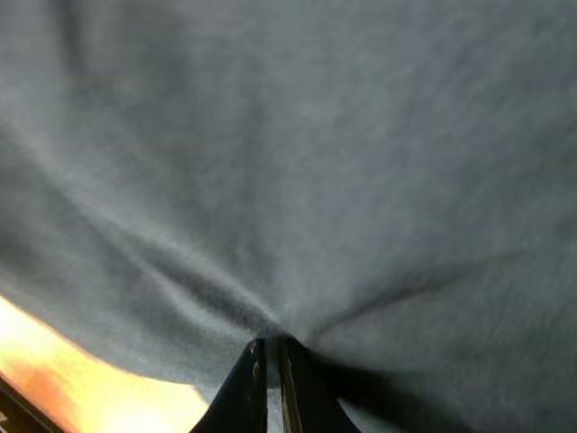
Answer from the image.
Q1. Tell me which of the point at (486, 324) and the point at (259, 315) sits nearer to the lens.
A1. The point at (486, 324) is closer to the camera.

Q2. Which lies at the greater depth: the point at (480, 371) or the point at (186, 250)?
A2. The point at (186, 250), it's more distant.

Q3. Depth reading at the point at (320, 372), in inches?
A3. 3.7 inches or so.

Q4. Work out how much farther the point at (114, 415) lies from the camera than the point at (286, 218) does. Report lengths in inches.
A4. It's 5.7 inches deeper.

